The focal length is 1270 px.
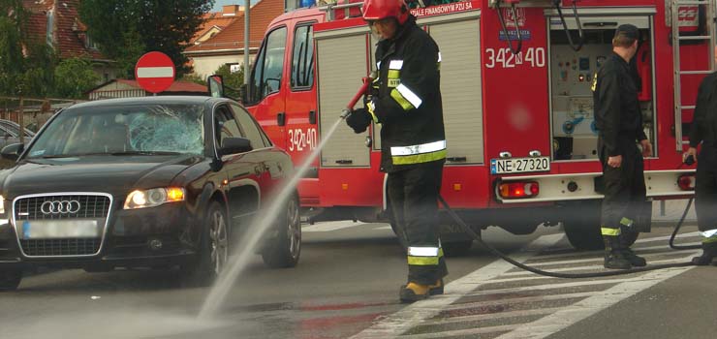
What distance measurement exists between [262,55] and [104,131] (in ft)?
14.9

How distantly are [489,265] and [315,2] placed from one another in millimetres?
5030

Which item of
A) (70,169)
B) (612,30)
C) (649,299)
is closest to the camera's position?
(649,299)

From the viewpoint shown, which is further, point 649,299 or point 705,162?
point 705,162

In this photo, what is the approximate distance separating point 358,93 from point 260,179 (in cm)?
252

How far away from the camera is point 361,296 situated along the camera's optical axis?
9016 mm

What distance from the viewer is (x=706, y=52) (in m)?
11.8

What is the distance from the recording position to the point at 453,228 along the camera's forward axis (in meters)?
11.5

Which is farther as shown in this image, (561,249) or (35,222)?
(561,249)

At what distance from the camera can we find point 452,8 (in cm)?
1137

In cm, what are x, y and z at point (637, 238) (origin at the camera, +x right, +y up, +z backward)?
(275, -68, -1256)

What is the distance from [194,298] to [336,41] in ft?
14.3

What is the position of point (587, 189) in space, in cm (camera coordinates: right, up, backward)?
(203, -18, -1131)

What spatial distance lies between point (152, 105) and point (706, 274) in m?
4.78

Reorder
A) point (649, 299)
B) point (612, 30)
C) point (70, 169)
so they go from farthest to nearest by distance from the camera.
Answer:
point (612, 30) > point (70, 169) > point (649, 299)

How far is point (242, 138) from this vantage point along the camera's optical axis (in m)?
10.5

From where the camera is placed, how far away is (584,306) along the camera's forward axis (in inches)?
313

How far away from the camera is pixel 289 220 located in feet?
37.8

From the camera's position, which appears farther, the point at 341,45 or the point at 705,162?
the point at 341,45

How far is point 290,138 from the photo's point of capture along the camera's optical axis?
1401cm

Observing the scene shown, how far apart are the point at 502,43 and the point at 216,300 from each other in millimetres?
3712

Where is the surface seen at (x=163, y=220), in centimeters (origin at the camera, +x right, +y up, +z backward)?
(-143, -37, -934)

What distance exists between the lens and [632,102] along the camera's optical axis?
33.9ft
